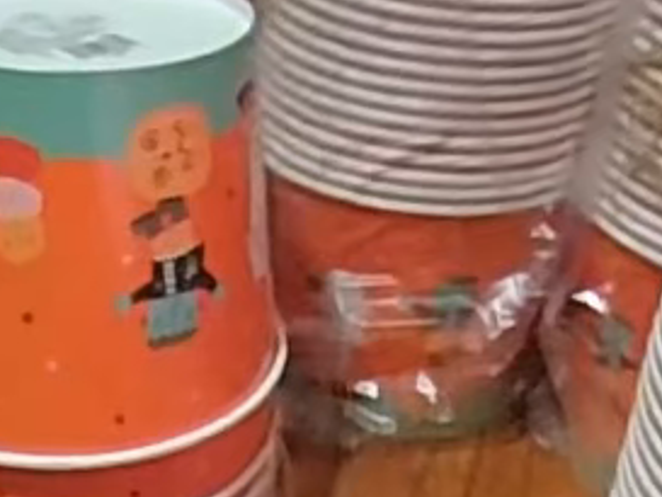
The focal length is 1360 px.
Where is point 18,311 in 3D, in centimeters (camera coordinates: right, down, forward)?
(-10.2, 2.0, 43.9)

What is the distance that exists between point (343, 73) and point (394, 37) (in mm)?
33

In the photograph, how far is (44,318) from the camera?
44.1 cm

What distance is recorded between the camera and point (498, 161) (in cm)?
58.7

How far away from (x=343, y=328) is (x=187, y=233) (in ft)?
0.675

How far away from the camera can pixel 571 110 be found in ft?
1.947

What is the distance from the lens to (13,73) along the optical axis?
0.448 m

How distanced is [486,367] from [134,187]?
0.832 ft

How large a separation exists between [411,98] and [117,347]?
0.189 meters

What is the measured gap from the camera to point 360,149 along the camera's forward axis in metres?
0.597

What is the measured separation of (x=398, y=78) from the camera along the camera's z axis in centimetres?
57.6

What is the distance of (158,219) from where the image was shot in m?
0.443

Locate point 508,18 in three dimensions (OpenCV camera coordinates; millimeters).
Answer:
(72, -94, 561)

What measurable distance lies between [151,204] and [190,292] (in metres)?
0.036

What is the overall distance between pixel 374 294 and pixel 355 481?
9.1 cm

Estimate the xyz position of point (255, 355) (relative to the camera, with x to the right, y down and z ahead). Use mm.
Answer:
(-28, 39, 501)

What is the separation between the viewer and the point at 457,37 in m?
0.558

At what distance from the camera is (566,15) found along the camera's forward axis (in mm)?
574
